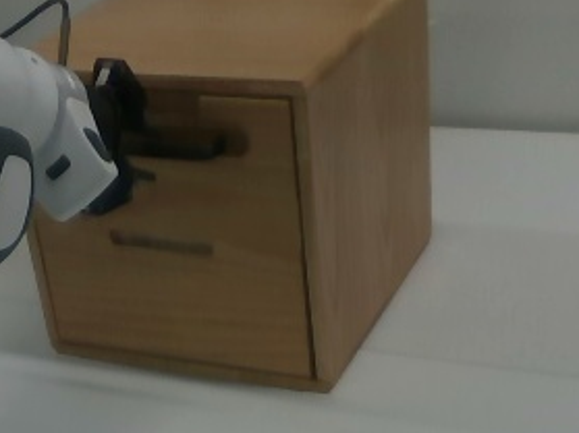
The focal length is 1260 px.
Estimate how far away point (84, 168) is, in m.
0.978
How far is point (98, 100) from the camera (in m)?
1.041
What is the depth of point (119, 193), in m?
1.132
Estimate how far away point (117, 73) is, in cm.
109.5
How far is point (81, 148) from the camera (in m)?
0.976
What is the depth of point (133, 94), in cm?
112.4
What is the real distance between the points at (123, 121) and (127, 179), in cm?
5.7
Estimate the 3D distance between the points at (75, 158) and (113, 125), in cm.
9.1
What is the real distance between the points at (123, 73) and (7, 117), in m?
0.213
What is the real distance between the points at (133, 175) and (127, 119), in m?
0.056
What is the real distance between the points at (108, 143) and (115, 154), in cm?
4.3
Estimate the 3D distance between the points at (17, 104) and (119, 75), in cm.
19.8
